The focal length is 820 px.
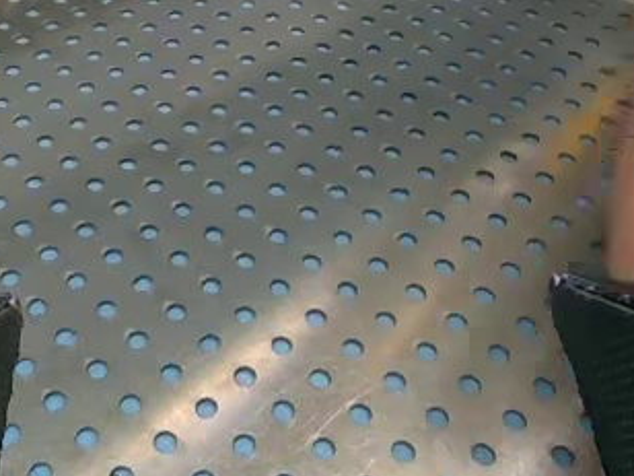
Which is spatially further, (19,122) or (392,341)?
(19,122)

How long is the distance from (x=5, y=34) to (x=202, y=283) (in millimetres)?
149

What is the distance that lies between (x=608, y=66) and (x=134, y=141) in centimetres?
19.3

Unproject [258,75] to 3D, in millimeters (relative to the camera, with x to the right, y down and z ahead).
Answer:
(-22, -63, 314)

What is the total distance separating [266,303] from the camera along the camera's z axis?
243 millimetres

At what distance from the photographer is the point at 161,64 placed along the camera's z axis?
1.024 feet

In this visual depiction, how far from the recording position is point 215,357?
0.229m

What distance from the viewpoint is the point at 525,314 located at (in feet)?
0.829

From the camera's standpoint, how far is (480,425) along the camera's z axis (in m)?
0.226

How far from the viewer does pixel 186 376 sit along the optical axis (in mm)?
224

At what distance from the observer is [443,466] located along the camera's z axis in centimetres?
21.7

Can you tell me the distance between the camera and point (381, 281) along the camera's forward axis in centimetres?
25.4

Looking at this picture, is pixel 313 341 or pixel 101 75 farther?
pixel 101 75

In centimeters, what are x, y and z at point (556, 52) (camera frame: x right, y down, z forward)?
(9.7, -7.6, 34.5)

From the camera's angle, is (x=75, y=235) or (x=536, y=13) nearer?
(x=75, y=235)

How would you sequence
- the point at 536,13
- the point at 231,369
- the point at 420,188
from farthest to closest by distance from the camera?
the point at 536,13
the point at 420,188
the point at 231,369

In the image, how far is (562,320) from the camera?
0.111 meters

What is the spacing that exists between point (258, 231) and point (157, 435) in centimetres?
7.7

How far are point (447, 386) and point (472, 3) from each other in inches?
7.73

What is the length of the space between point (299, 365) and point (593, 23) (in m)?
0.221

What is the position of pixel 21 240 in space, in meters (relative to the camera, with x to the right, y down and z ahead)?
(-0.093, 0.001, 0.249)

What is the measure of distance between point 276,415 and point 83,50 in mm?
173

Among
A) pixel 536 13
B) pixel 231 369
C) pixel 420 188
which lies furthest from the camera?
pixel 536 13
